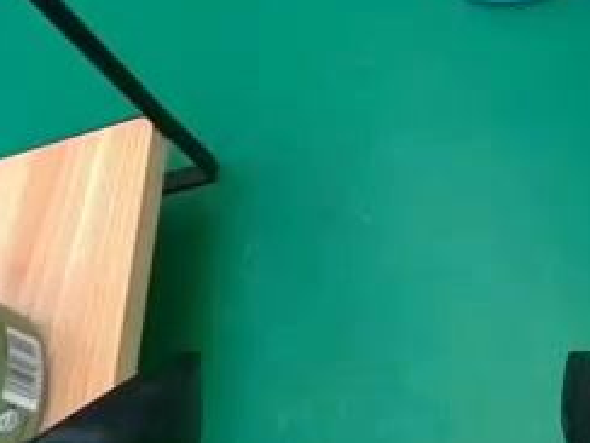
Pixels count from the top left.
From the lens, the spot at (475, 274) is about 276mm away.
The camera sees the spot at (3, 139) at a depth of 441mm.
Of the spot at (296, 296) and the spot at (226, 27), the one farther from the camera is the spot at (226, 27).
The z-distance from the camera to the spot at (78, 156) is 335mm.
